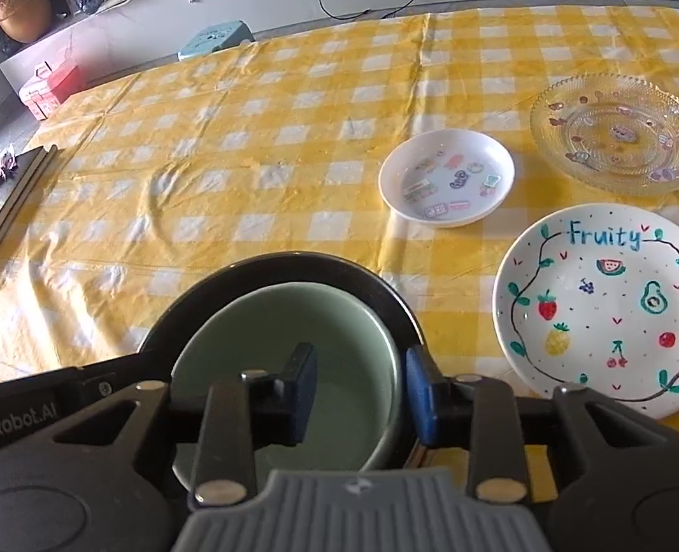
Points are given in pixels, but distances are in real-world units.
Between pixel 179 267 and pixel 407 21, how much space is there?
1.300ft

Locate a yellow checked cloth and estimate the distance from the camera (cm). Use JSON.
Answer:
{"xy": [243, 169], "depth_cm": 42.2}

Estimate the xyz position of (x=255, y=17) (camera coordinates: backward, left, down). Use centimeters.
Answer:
(-153.8, 31.6, -93.1)

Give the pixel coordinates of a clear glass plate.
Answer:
(619, 134)

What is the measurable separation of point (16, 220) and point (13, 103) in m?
2.291

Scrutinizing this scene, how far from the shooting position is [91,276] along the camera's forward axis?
39.6 centimetres

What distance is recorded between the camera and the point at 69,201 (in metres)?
0.490

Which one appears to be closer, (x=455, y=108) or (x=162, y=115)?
(x=455, y=108)

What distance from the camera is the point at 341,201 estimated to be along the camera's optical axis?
1.190 feet

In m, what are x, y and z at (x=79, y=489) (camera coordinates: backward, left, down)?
(-0.054, 0.036, 0.030)

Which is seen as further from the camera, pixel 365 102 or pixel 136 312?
pixel 365 102

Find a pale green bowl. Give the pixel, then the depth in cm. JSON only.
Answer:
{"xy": [344, 343], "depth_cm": 17.0}

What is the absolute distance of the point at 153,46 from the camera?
5.570 ft

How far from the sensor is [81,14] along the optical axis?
67.03 inches

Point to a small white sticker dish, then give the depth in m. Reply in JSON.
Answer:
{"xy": [447, 179], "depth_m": 0.340}

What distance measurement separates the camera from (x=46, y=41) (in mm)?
1740

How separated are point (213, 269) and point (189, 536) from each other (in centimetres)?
32.1

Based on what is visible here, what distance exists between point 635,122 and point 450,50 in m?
0.215

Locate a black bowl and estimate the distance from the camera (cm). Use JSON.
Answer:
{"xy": [269, 268], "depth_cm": 19.3}

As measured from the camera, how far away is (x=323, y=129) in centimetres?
42.6

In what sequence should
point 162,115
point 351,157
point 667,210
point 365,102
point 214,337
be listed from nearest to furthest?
point 214,337, point 667,210, point 351,157, point 365,102, point 162,115

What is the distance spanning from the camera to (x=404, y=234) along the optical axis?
1.073ft
